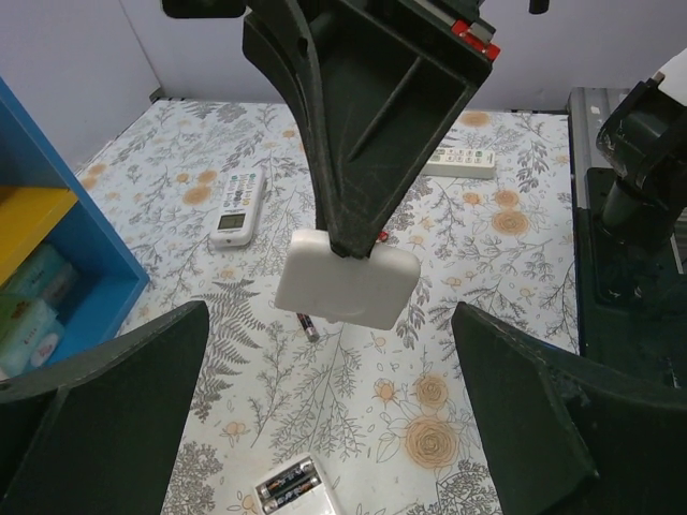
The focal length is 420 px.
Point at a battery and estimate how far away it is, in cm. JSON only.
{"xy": [292, 476], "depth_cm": 30.9}
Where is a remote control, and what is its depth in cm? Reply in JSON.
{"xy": [237, 219], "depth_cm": 50.0}
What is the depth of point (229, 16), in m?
0.216
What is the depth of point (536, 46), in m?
0.586
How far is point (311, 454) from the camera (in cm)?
32.7
